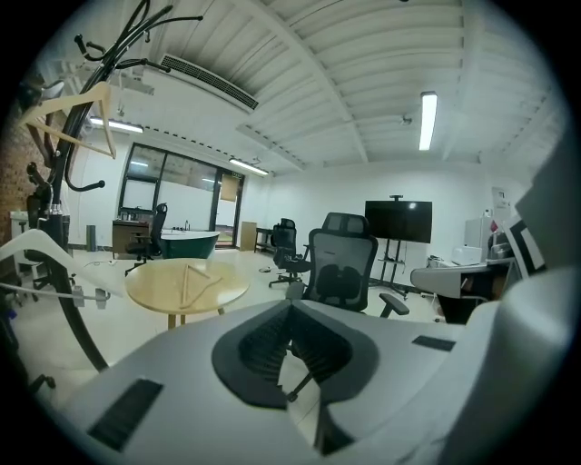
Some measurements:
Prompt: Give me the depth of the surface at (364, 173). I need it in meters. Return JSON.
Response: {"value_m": 3.97}

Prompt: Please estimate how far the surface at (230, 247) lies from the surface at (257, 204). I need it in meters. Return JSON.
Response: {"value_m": 2.38}

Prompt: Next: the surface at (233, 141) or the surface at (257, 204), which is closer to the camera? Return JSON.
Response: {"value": "surface at (233, 141)"}

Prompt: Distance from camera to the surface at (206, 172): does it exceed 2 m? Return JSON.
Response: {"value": true}

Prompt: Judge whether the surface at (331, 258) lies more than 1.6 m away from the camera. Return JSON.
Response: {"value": false}

